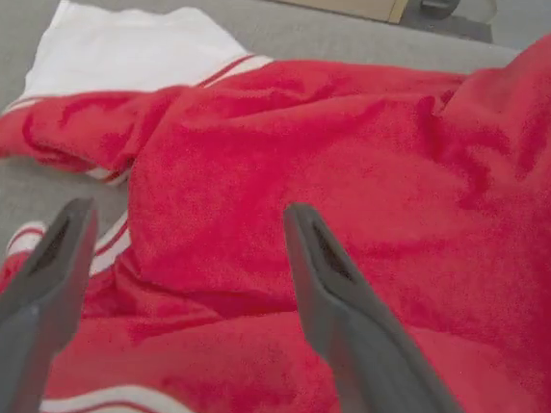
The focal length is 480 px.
Find out if the spot at pixel (474, 383) is farther than 9 cm from the camera
Write 1 for yes and 0 for no. 1
camera to the spot at pixel (367, 146) distance pls
In centimeters, please. A rough figure will do. 23 cm
How far off is the spot at pixel (421, 254) from whoever took this picture? In centimeters, please. A rough figure will do. 21 cm
